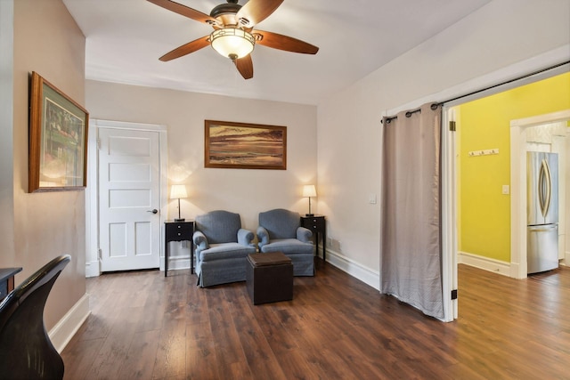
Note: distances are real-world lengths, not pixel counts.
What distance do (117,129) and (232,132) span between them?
5.33 feet

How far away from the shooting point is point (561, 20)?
1658 mm

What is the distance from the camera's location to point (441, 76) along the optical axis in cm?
243

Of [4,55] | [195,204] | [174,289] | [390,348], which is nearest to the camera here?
[4,55]

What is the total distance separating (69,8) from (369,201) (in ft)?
11.5

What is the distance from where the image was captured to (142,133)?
3850 millimetres

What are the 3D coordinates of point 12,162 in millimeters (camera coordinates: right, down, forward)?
(-1566, -158, 1513)

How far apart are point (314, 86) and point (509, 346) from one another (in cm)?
351

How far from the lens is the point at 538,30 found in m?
1.77

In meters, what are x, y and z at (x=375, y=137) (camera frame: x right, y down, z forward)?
(1.12, -0.65, 3.28)

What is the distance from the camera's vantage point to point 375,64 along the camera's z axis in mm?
3104

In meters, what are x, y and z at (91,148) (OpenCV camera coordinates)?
(-2.66, -0.57, 3.62)

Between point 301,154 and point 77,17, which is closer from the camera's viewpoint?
point 77,17

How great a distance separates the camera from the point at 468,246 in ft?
13.8

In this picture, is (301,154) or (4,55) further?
(301,154)

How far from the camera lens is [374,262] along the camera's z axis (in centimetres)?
332

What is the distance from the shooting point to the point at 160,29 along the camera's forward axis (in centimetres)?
243

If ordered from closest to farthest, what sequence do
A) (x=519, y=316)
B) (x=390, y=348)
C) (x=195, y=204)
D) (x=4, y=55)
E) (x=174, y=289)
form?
(x=4, y=55), (x=390, y=348), (x=519, y=316), (x=174, y=289), (x=195, y=204)

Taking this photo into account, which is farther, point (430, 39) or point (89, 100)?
point (89, 100)

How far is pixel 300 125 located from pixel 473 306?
347 centimetres

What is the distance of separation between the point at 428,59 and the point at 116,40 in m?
3.08

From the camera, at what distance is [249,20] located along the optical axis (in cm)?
179

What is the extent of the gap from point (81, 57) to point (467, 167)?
5.26 m
